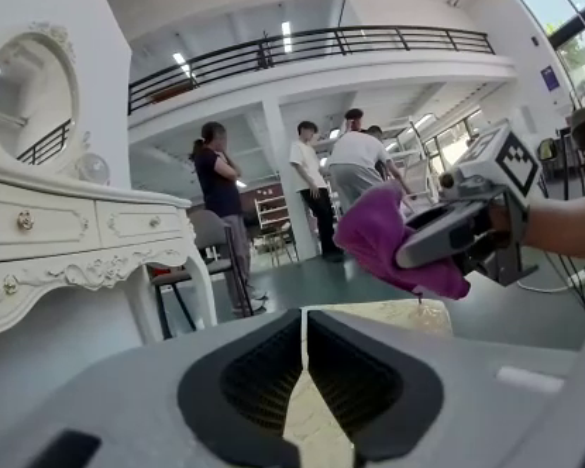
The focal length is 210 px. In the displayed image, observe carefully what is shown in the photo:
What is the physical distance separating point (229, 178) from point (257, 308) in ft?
3.167

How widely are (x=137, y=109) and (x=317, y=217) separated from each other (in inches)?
142.59

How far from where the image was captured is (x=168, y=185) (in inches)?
192.21

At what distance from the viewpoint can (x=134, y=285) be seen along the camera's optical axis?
0.896m

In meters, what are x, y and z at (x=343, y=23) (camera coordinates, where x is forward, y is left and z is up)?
(3.101, -1.019, 4.365)

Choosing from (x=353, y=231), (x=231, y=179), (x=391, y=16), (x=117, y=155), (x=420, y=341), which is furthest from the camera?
(x=391, y=16)

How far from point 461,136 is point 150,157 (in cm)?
696.7

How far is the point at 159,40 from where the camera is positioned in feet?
9.447

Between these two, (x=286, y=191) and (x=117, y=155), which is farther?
(x=286, y=191)

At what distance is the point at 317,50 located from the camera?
9.020ft

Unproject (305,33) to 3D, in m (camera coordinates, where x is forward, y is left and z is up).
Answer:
(2.667, -0.174, 3.372)

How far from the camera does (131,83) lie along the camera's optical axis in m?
2.858

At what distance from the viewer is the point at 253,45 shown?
2727mm

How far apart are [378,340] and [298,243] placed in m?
2.929

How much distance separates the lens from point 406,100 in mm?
3620

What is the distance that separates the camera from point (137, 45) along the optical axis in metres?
2.814

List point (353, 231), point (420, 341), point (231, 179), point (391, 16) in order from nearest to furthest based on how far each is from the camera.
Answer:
point (420, 341) → point (353, 231) → point (231, 179) → point (391, 16)

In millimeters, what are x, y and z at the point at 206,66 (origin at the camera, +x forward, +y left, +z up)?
(2828, 1507, 2770)

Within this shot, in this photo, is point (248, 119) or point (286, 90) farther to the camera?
point (248, 119)

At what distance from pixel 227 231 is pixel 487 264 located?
1.239 meters

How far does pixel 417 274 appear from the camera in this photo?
17.5 centimetres

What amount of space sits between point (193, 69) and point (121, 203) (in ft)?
12.137

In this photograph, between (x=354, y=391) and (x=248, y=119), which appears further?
(x=248, y=119)
